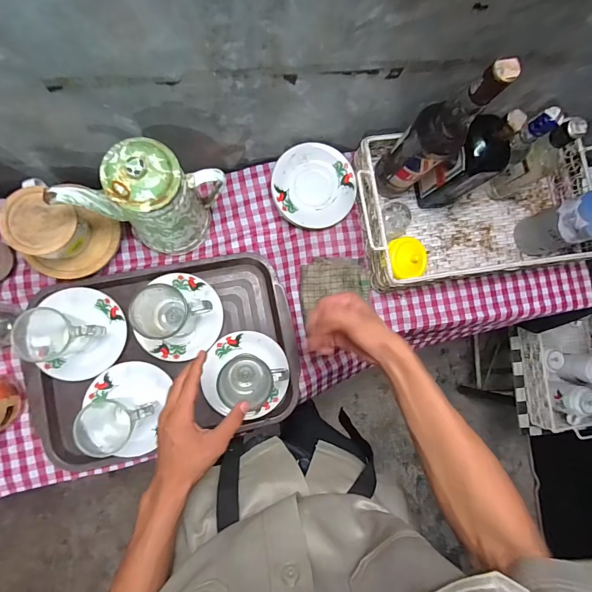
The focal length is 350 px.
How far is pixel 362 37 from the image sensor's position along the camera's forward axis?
0.403 m

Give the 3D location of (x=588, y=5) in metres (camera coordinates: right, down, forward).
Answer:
(0.338, -0.335, 0.402)

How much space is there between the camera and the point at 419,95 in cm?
53.4

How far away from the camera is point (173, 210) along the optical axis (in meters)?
0.482

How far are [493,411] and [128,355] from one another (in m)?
1.347

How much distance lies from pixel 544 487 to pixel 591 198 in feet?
4.083

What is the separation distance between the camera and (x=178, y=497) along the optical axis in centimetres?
36.5

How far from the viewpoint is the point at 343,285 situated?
61.0cm

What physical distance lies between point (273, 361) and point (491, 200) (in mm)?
512

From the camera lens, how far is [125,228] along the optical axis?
608mm

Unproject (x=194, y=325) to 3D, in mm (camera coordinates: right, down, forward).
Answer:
(-178, 51, 608)

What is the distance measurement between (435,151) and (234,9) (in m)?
0.305

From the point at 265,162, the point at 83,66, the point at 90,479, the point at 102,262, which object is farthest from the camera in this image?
the point at 90,479

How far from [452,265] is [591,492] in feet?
3.467

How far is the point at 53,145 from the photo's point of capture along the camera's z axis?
1.674 ft

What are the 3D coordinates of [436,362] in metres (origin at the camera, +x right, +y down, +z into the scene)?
(0.565, 0.266, 1.402)

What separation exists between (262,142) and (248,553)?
0.571 m

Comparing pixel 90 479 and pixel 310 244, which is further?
pixel 90 479

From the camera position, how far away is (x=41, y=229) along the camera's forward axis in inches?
19.81

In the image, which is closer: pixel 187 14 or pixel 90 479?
pixel 187 14

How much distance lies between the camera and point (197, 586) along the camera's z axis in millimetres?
285

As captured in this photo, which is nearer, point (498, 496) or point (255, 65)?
point (498, 496)

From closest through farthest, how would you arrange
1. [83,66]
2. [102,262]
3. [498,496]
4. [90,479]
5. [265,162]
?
[498,496], [83,66], [102,262], [265,162], [90,479]
